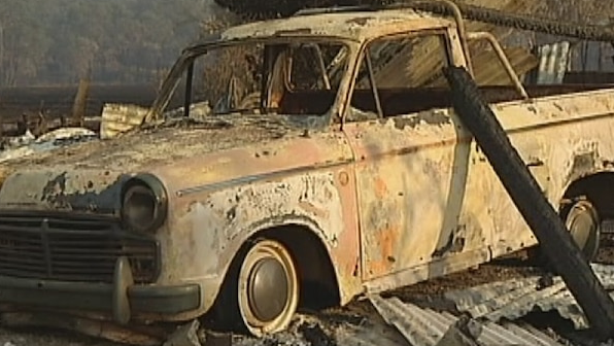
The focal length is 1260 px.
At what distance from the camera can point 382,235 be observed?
22.6ft

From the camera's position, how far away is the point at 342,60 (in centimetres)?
744

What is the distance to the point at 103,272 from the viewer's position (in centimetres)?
618

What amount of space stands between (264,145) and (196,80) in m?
2.31

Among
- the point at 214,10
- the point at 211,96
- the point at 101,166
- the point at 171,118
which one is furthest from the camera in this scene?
the point at 214,10

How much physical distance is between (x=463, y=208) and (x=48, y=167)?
247 centimetres

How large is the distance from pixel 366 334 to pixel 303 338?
1.07 ft

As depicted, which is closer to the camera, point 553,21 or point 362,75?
point 362,75

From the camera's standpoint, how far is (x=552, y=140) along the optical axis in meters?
8.11

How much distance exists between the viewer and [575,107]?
8365mm

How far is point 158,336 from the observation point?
648 centimetres

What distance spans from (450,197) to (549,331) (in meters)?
1.06

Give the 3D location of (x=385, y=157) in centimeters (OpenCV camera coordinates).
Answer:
(43, -9, 694)

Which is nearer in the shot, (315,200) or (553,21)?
(315,200)

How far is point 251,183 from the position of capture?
6.25 metres

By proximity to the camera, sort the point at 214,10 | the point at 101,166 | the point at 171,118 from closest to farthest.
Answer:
the point at 101,166 < the point at 171,118 < the point at 214,10

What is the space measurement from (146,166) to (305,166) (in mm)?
839

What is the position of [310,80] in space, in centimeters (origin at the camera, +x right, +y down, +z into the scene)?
(3, -65, 892)

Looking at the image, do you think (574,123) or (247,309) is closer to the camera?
(247,309)

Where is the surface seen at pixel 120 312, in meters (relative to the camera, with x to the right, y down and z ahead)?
(-0.90, 0.67, 6.07)

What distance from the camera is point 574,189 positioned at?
872 cm

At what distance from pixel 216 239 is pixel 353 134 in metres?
1.15

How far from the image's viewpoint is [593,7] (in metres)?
44.8
